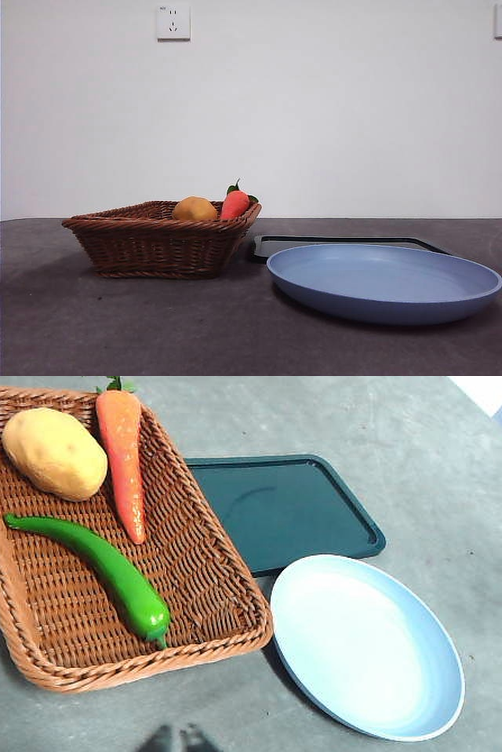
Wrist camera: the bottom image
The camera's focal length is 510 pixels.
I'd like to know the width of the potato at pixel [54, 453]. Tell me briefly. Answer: Edge to edge, the potato at pixel [54, 453] spans 63 mm.
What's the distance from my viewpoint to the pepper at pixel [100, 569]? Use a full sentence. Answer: As far as I can tell, the pepper at pixel [100, 569] is 400 mm from the camera.
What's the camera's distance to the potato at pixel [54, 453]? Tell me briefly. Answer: The potato at pixel [54, 453] sits 413 mm from the camera.
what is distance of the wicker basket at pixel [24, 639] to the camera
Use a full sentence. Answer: The wicker basket at pixel [24, 639] sits 311 mm from the camera.
